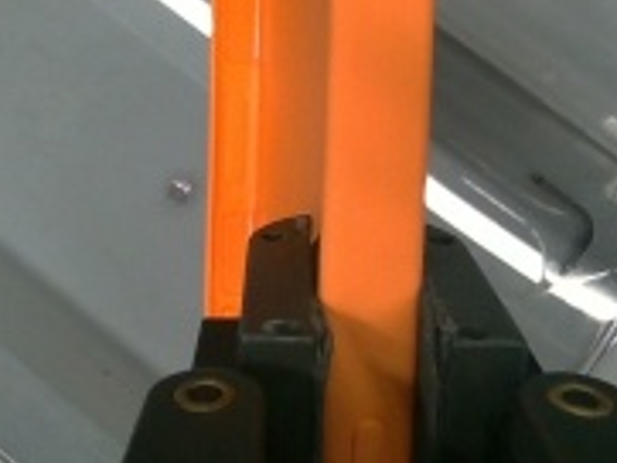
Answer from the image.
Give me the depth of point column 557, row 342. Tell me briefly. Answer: Depth: 198 millimeters.
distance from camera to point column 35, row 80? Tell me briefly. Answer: Approximately 202 millimeters.
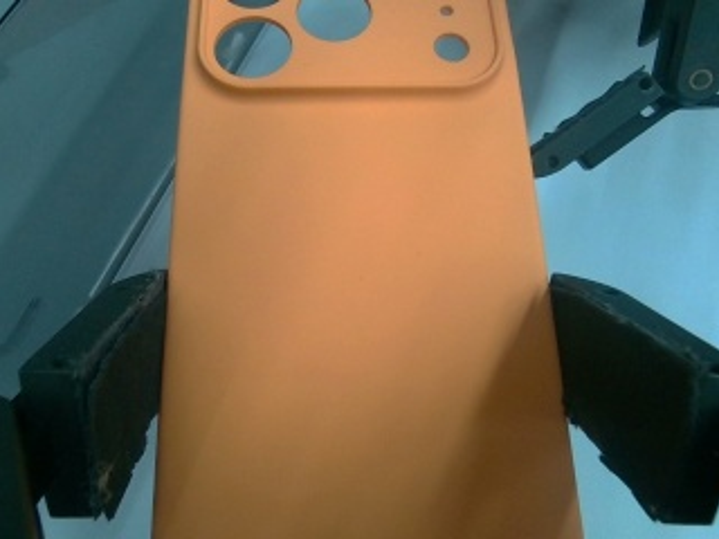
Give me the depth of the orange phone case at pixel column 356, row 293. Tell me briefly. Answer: Depth: 87 millimeters.
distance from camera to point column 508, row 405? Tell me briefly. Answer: Approximately 84 millimeters.
